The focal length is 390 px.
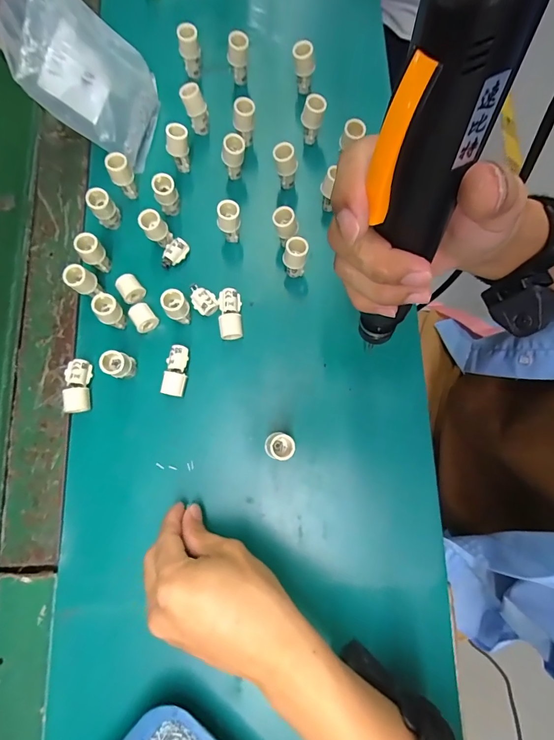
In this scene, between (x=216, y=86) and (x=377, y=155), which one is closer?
(x=377, y=155)

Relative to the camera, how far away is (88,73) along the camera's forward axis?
0.339m

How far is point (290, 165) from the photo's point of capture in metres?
0.342

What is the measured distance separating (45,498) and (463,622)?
1.533ft

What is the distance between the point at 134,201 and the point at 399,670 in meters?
0.459

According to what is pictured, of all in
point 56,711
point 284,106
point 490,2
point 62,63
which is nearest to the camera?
point 490,2

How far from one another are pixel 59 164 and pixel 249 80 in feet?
0.683

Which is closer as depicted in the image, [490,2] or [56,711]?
[490,2]

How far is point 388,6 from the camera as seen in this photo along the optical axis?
615 millimetres

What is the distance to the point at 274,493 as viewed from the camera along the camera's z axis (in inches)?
12.48

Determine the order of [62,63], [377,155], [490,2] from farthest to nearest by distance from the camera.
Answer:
[62,63]
[377,155]
[490,2]

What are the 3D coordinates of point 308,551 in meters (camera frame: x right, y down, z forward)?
(0.025, 0.146, 0.311)

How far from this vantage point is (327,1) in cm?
43.5

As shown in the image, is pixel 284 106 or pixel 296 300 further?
pixel 284 106

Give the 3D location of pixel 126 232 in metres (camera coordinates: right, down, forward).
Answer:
(-0.144, -0.132, 0.370)

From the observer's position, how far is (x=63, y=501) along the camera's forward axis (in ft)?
1.036

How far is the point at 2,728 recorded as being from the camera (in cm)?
28.7

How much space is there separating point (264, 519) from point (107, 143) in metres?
0.365

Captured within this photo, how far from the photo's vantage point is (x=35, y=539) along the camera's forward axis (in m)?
0.312

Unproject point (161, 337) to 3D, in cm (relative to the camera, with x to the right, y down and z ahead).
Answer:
(-10.4, -2.9, 34.8)

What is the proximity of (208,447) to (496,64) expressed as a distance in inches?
11.52

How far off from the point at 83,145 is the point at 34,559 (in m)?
0.377

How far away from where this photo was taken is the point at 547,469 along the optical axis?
0.283 m
